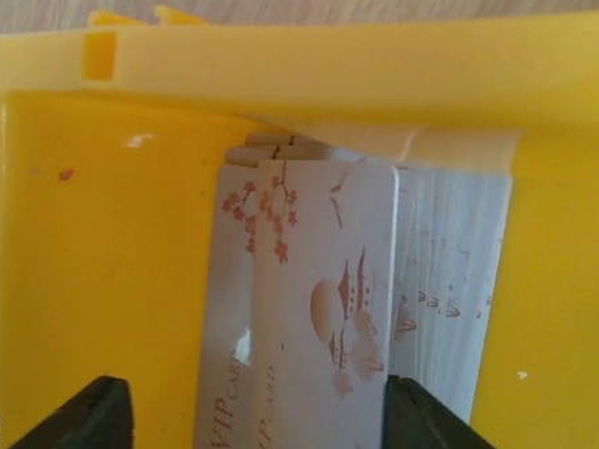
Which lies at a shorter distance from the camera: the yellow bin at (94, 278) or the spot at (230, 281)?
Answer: the yellow bin at (94, 278)
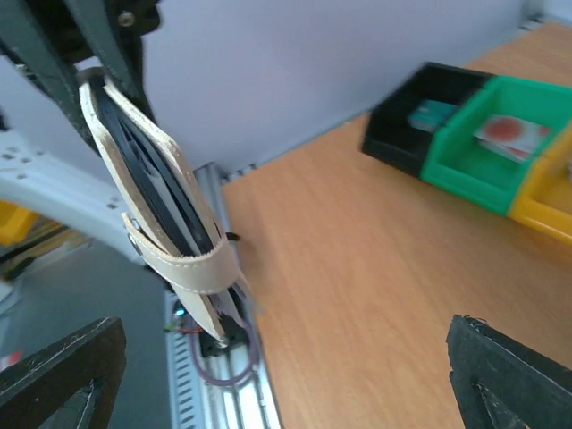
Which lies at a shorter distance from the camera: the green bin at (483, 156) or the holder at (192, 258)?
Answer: the holder
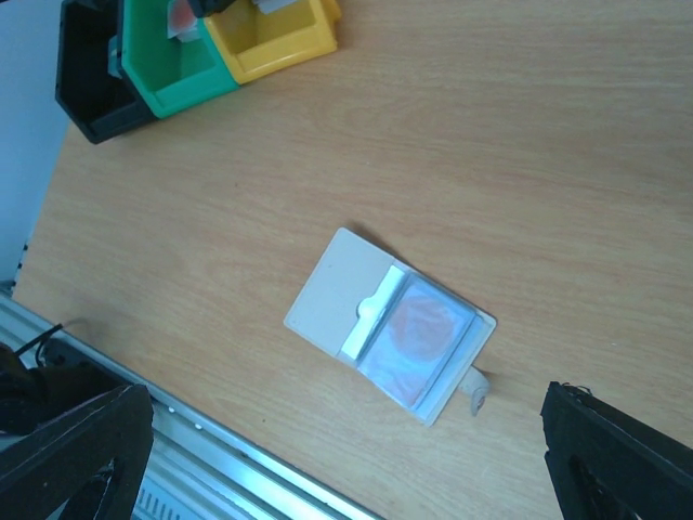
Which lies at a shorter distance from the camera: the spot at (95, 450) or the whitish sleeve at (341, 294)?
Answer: the spot at (95, 450)
